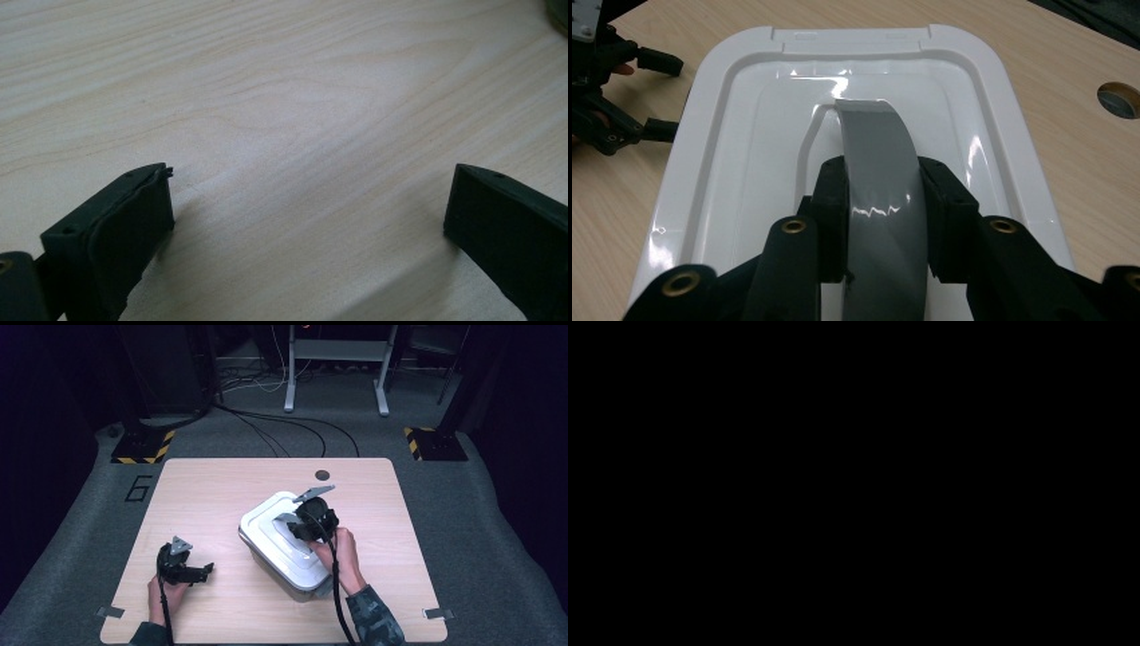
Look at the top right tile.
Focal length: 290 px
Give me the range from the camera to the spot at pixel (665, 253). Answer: ~10.0 cm
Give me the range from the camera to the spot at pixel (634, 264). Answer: ~24.7 cm
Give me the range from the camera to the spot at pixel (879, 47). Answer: ~17.0 cm
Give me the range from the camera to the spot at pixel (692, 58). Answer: ~35.0 cm
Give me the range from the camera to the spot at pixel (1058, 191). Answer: ~26.7 cm
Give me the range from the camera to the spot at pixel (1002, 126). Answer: ~13.9 cm
